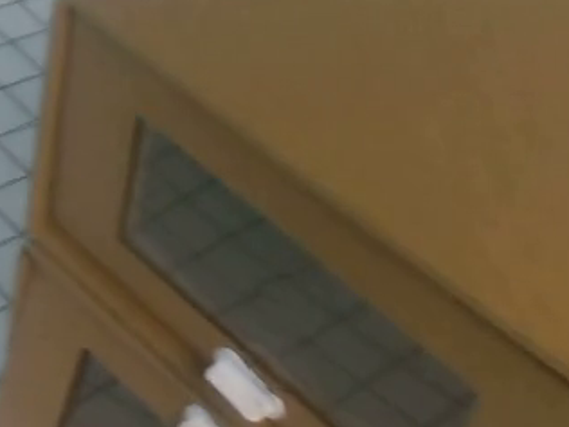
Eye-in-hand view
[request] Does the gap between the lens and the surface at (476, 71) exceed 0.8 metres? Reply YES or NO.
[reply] NO
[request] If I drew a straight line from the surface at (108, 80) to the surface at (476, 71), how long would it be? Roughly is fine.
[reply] About 15 centimetres
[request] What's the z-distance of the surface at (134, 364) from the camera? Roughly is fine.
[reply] About 51 centimetres
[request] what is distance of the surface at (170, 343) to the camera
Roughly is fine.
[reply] About 49 centimetres
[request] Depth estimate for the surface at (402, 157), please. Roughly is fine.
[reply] About 40 centimetres
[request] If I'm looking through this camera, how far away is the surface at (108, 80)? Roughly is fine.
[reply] About 44 centimetres
